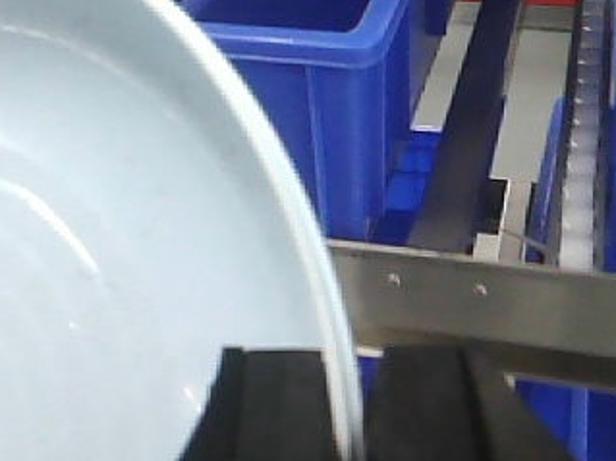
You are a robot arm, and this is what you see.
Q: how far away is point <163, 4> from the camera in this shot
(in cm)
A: Roughly 14.3 cm from the viewpoint.
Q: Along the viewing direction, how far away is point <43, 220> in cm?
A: Its depth is about 17.3 cm.
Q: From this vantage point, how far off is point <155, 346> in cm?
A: 16.6 cm, roughly.
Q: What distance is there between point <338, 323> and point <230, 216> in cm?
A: Looks like 4.7 cm.
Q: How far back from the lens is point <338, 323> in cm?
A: The camera is 11.6 cm from point <338, 323>.
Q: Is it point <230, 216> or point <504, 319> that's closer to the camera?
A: The closer one is point <230, 216>.
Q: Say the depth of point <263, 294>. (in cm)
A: The depth is 15.5 cm.
